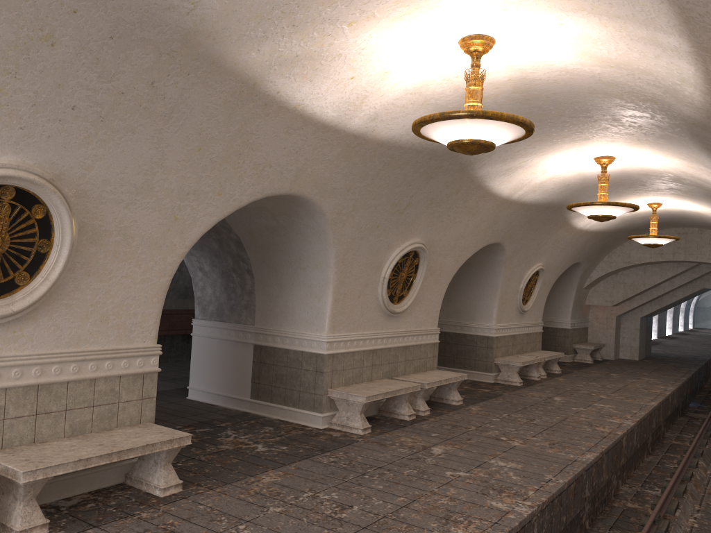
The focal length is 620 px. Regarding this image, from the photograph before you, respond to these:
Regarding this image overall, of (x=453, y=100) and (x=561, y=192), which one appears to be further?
(x=561, y=192)

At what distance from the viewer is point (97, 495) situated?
522 centimetres

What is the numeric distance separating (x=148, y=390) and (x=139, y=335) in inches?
21.3

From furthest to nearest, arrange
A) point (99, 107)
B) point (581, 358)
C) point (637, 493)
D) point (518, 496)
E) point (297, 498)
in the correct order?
point (581, 358) → point (637, 493) → point (518, 496) → point (297, 498) → point (99, 107)

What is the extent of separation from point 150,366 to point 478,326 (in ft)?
28.8

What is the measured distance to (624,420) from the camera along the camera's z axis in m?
9.83

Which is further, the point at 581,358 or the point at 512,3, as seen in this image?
the point at 581,358

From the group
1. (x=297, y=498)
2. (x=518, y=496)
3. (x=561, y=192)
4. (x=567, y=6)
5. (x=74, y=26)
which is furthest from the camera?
(x=561, y=192)

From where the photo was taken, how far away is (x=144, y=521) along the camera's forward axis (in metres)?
4.74

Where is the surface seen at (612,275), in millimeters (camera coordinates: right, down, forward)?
(7872, 287, 18842)

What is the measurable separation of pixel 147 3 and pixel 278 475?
431 cm

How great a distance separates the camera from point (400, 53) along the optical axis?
5302mm

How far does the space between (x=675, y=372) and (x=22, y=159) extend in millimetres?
17274

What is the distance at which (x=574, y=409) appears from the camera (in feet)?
34.4

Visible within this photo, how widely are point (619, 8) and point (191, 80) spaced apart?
3062mm

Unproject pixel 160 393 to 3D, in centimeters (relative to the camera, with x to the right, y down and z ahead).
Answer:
(-308, 202, 975)

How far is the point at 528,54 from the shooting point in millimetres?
5348

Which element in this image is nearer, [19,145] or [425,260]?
[19,145]

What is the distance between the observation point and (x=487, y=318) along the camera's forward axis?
13194mm

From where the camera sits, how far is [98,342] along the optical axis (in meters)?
5.35

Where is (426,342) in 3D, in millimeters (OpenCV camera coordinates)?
(1207, 1290, 10446)

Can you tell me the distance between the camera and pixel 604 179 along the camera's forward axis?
29.9 ft

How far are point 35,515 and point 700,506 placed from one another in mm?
9165
